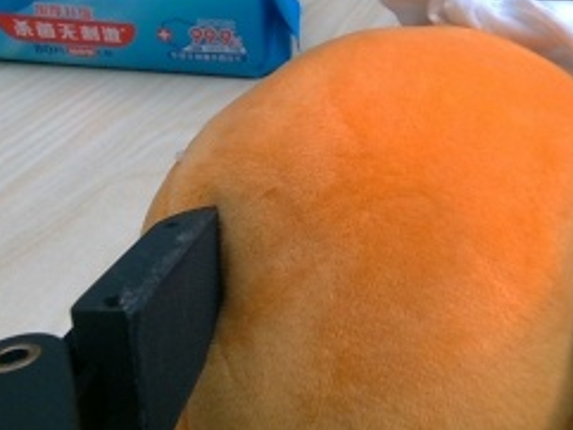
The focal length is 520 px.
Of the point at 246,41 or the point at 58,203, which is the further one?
the point at 246,41

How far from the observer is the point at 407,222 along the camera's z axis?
8.1 centimetres

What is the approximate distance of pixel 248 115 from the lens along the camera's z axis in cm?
9.8

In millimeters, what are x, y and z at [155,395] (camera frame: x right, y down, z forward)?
(-16, 23, 69)

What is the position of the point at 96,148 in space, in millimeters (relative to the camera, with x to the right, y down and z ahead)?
(-83, -30, 242)

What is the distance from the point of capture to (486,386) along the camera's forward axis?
7.3cm

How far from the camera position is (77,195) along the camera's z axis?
22.1 cm

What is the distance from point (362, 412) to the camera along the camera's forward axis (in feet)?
0.247

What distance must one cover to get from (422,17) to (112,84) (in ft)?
0.625

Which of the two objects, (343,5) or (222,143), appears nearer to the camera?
(222,143)

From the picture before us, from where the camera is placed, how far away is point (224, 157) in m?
0.096

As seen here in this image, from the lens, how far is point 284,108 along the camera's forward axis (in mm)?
95

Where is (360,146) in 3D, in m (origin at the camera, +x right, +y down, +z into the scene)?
(0.013, -0.012, 0.086)

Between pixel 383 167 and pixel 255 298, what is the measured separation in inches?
1.21

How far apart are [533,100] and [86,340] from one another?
0.262ft

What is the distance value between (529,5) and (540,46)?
1.0 centimetres

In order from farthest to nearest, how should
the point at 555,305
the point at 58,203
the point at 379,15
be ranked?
the point at 379,15 → the point at 58,203 → the point at 555,305

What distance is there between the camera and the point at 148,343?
0.220ft

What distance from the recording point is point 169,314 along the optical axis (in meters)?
0.073

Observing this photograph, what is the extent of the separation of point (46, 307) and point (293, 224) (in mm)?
130

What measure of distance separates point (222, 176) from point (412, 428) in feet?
0.173

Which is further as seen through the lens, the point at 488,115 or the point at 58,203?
the point at 58,203

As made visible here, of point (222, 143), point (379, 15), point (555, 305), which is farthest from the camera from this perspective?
point (379, 15)
